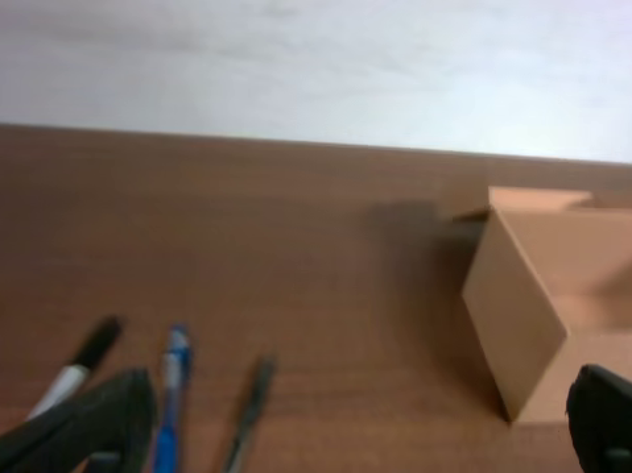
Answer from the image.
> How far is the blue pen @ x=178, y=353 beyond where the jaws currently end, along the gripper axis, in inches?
6.7 in
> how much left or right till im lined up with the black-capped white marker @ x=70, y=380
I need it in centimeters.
19.8 cm left
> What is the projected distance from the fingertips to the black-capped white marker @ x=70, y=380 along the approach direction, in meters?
0.139 m
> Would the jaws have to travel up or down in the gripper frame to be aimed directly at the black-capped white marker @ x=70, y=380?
down
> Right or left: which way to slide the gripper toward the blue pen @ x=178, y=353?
left
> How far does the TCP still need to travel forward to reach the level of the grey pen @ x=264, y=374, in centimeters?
16.5 cm
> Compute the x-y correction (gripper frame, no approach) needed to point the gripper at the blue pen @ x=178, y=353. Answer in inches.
5.4 in left, then 5.5 in down
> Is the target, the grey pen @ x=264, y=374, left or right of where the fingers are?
left
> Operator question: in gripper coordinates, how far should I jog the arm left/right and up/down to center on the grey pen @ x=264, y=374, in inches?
3.0 in left, then 6.1 in down
